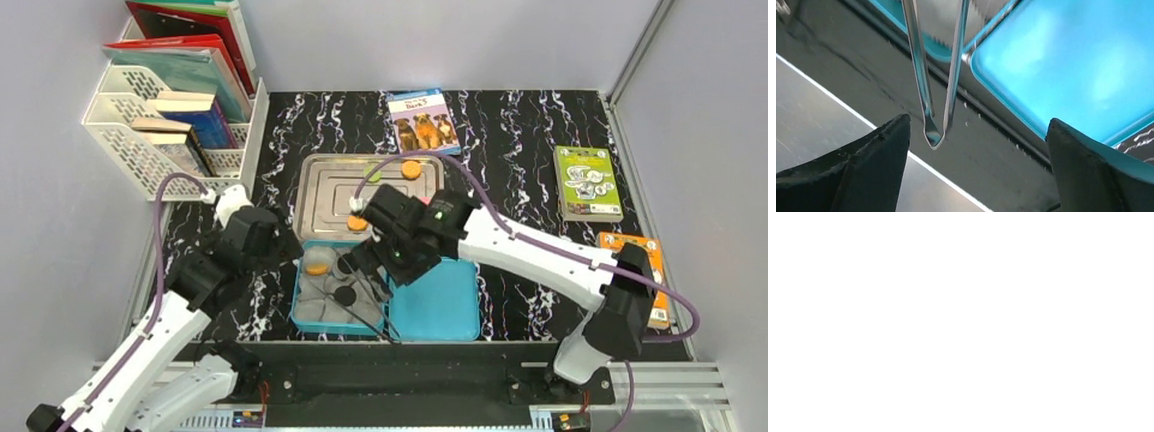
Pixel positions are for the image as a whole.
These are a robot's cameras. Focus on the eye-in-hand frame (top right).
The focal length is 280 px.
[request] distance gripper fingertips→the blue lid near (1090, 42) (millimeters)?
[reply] 178 millimeters
